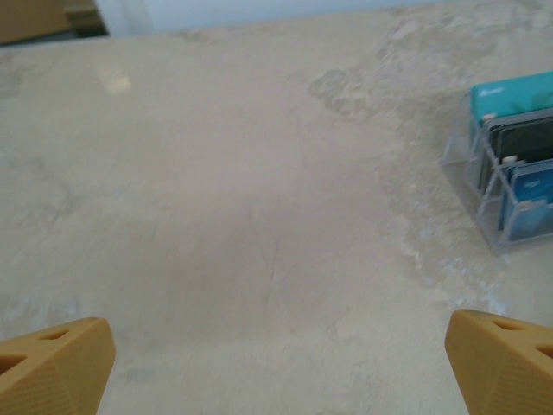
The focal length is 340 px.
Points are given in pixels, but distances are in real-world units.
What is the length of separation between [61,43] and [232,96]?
254 millimetres

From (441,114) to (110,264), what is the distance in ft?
1.151

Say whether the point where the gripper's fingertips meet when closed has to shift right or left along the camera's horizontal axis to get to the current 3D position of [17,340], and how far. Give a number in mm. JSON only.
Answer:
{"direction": "left", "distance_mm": 61}

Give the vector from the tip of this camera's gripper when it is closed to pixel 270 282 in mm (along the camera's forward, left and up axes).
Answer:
(169, 2, -26)

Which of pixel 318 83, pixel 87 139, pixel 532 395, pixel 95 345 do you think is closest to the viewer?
pixel 532 395

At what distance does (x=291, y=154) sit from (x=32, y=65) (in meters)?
0.349

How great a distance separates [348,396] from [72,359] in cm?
19.6

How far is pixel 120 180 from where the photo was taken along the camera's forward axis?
0.317m

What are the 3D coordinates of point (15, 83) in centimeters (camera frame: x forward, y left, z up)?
(39.4, 30.5, 14.4)

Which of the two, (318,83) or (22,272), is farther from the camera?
(318,83)

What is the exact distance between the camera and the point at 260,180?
0.313m

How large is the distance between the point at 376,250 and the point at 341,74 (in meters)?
0.218

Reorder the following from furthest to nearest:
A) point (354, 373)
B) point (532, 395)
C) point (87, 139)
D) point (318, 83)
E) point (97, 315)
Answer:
point (318, 83) > point (87, 139) > point (97, 315) > point (354, 373) > point (532, 395)

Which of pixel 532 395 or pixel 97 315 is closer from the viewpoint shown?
pixel 532 395

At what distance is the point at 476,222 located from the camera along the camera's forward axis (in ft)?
0.936

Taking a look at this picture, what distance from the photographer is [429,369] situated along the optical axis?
0.750ft

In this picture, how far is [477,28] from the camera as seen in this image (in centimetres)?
42.7

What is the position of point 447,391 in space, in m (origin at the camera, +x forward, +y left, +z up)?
(0.222, -0.116, -0.124)

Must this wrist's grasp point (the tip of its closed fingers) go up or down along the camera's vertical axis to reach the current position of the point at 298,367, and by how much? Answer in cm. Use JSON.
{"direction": "down", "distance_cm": 7.8}

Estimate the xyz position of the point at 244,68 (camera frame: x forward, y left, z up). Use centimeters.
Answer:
(39.7, 3.3, 16.1)

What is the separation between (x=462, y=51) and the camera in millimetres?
404

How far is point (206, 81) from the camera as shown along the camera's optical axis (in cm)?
38.6

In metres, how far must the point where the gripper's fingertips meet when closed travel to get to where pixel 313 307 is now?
0.167

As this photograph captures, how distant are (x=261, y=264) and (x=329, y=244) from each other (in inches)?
2.30

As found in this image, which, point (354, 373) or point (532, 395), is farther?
point (354, 373)

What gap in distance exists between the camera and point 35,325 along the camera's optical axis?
250 mm

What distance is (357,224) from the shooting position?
288 millimetres
